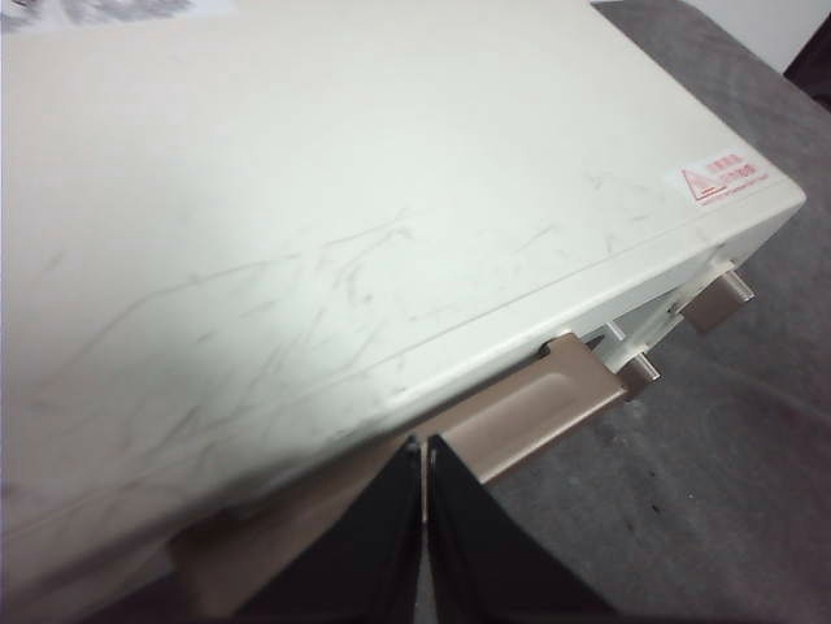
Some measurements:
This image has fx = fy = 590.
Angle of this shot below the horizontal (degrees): 52°
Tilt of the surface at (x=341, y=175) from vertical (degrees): 90°
